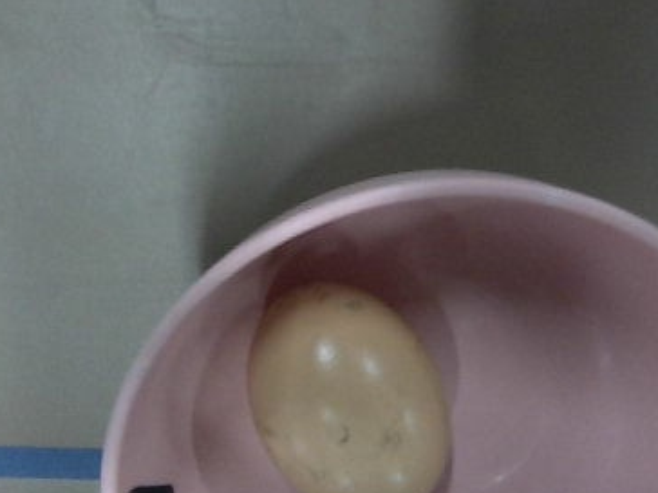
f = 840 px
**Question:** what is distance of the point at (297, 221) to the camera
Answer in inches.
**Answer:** 5.7 inches

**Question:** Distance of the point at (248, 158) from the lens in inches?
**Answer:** 7.8 inches

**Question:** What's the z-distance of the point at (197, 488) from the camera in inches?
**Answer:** 7.9 inches

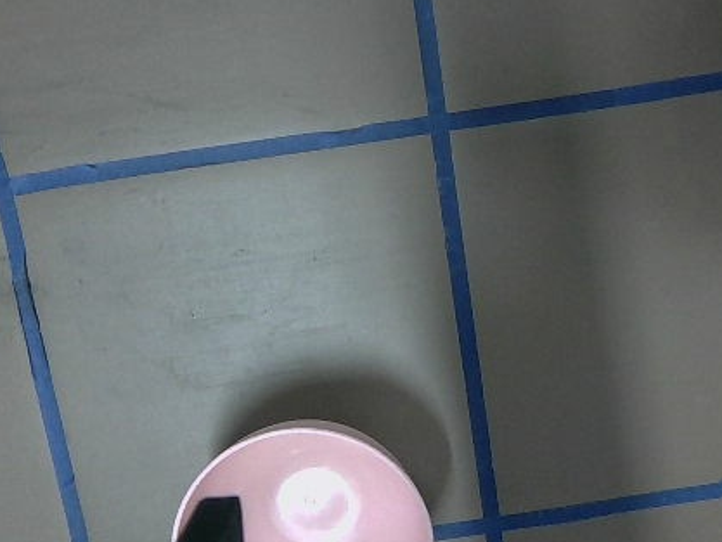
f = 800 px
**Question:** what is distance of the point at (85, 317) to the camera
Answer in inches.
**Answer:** 18.2 inches

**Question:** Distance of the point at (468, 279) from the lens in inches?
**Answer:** 17.6 inches

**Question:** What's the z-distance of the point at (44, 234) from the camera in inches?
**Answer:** 17.8 inches

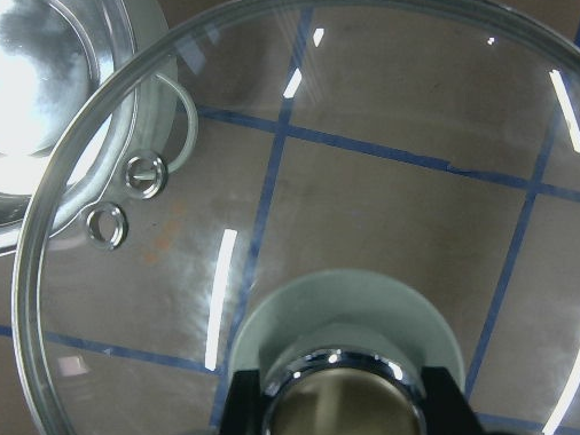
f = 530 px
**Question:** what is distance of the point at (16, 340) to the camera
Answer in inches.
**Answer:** 7.5 inches

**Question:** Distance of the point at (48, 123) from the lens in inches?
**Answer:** 16.4 inches

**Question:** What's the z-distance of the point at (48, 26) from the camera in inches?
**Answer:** 15.7 inches

